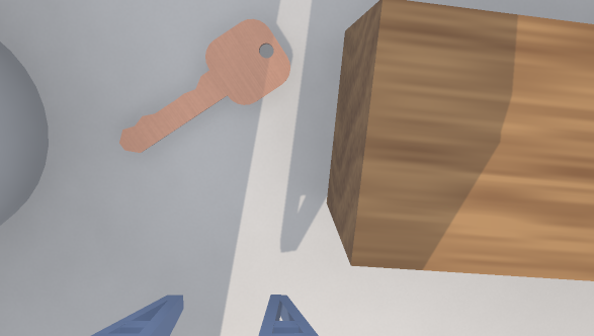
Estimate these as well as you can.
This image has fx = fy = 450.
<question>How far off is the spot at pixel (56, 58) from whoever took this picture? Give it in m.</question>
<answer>~0.124 m</answer>
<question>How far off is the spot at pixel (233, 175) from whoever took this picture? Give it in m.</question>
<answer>~0.132 m</answer>
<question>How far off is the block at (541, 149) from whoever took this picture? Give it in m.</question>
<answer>~0.084 m</answer>
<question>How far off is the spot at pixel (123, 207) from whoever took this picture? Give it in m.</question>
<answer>~0.132 m</answer>
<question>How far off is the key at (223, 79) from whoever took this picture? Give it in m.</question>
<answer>~0.124 m</answer>
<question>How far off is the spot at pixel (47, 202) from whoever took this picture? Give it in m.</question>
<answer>~0.131 m</answer>
